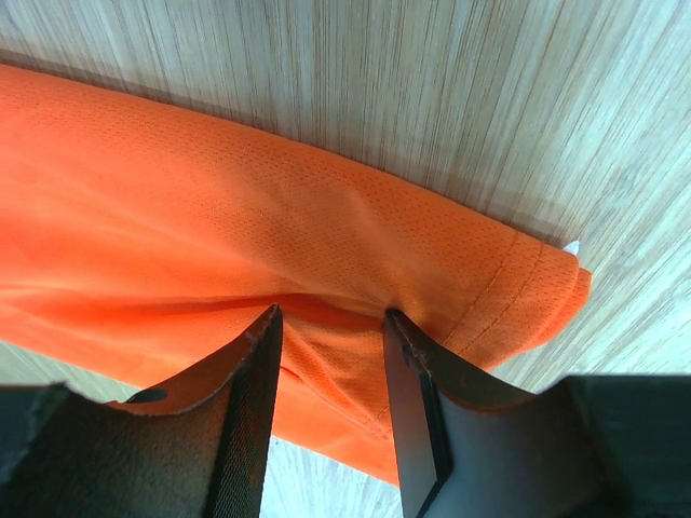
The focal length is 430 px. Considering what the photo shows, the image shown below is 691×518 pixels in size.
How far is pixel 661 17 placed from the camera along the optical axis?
6.8 centimetres

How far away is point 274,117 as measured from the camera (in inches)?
4.05

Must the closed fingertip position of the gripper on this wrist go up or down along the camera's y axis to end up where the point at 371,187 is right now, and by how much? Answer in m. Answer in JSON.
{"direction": "up", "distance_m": 0.037}

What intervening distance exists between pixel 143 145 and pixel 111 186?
0.077 feet

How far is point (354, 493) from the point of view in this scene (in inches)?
13.77

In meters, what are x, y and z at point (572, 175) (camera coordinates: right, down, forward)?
(0.049, -0.019, 0.092)

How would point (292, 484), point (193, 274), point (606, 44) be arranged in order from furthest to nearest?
point (292, 484)
point (193, 274)
point (606, 44)

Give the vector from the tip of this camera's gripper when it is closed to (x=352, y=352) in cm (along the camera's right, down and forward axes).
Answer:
(0.6, 1.5, 0.6)

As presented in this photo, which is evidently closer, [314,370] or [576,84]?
[576,84]

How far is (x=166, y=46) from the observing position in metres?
0.097

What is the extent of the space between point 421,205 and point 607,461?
0.081 metres

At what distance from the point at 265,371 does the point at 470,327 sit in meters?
0.062

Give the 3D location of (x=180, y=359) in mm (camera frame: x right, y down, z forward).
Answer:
(-79, 47, 202)

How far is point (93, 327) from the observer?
0.201 meters

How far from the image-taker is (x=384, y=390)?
163mm

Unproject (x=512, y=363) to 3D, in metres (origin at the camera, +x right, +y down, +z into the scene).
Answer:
(0.058, 0.036, 0.149)

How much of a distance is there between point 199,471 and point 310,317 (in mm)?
92

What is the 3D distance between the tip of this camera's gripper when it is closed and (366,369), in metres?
0.027

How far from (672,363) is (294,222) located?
0.396 feet

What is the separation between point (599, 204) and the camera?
0.095m

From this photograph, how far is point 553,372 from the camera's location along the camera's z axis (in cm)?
14.7

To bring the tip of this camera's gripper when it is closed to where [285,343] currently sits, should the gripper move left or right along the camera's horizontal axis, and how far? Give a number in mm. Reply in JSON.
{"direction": "left", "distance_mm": 20}

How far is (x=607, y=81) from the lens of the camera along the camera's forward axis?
77mm

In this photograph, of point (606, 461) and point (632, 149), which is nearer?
point (606, 461)

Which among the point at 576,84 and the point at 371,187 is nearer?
the point at 576,84

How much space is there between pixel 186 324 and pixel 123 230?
0.047 meters

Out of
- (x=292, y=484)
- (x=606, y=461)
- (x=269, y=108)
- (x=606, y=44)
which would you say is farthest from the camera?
(x=292, y=484)
